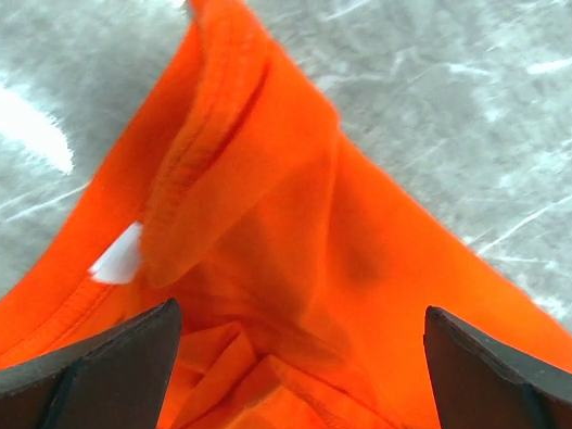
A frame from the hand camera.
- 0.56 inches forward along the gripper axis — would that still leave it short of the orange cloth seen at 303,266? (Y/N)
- Y
